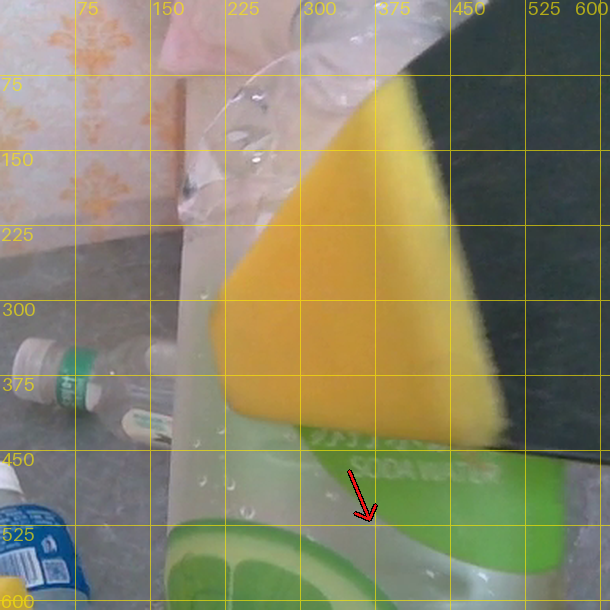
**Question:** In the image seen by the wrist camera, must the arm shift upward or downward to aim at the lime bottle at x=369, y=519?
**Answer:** up

